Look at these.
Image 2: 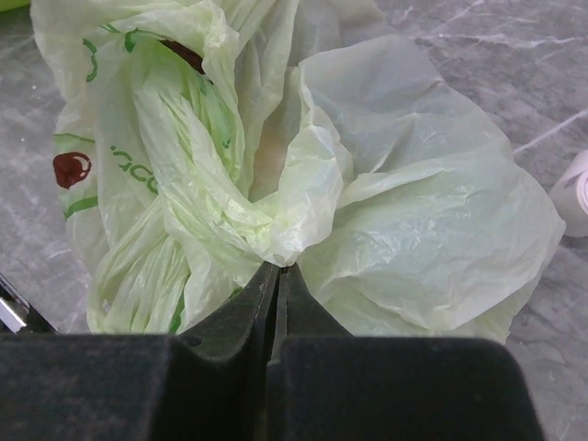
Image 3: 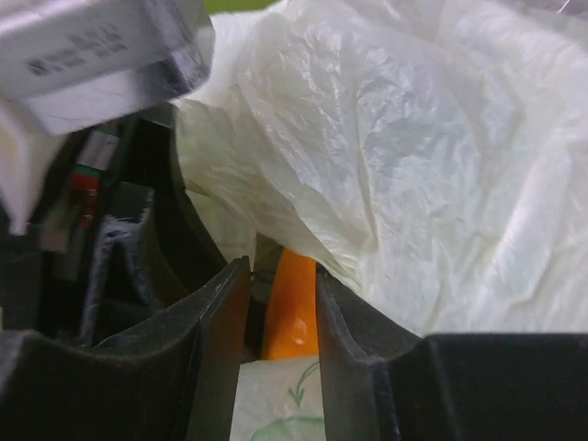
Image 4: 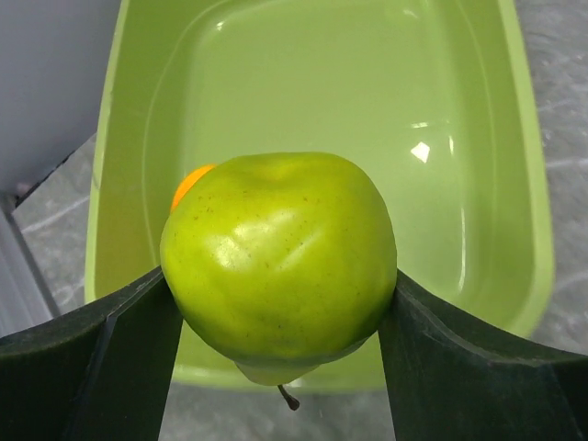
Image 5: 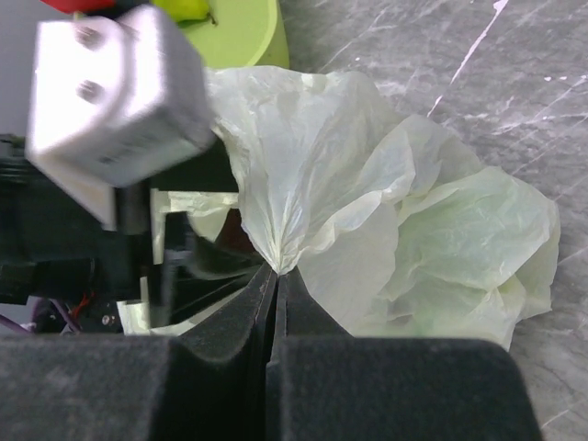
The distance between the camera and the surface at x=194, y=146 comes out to 12 centimeters.
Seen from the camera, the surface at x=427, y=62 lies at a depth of 37 centimeters.
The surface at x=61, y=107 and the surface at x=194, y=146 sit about 4 centimeters from each other.
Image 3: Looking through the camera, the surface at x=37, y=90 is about 8 centimeters away.
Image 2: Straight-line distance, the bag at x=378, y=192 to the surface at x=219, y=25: 8 centimeters.
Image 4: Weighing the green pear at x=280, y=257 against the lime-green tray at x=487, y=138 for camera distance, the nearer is the green pear.
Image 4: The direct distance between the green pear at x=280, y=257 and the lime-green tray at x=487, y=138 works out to 21 centimeters.
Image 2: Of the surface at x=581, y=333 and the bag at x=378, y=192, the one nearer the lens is the bag at x=378, y=192.
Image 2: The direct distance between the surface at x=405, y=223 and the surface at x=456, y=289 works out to 3 centimeters.
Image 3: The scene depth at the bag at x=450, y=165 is 18 centimeters.
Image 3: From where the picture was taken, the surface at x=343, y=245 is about 17 centimeters away.
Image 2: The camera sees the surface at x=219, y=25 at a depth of 13 centimeters.
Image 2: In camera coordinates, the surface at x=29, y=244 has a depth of 29 centimeters.
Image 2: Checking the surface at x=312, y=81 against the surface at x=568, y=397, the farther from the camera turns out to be the surface at x=568, y=397.
